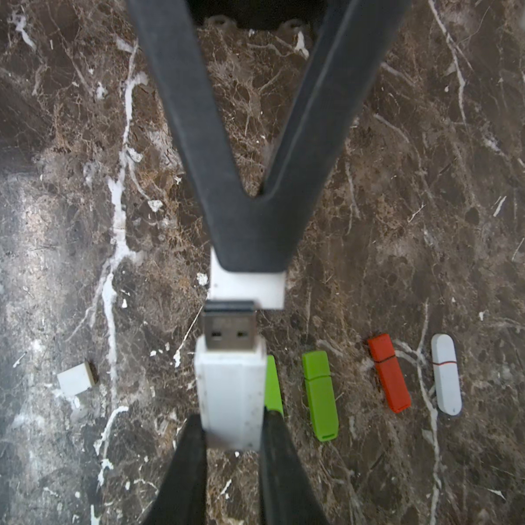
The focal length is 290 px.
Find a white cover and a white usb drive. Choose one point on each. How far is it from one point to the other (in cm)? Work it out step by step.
White cover: at (247, 284), depth ≈ 6.8 cm
White usb drive: at (229, 390), depth ≈ 7.8 cm
Gap across the image ≈ 2.8 cm
Depth gap = 7.8 - 6.8 = 1.0 cm
Total distance = √(gap across the image² + depth gap²) = √(2.8² + 1.0²) = 3.0 cm
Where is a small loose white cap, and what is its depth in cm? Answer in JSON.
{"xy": [75, 379], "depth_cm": 19.2}
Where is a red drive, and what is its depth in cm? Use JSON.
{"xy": [389, 372], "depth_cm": 23.3}
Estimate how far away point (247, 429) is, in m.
0.086
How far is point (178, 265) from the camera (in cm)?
22.1
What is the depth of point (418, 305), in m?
0.255
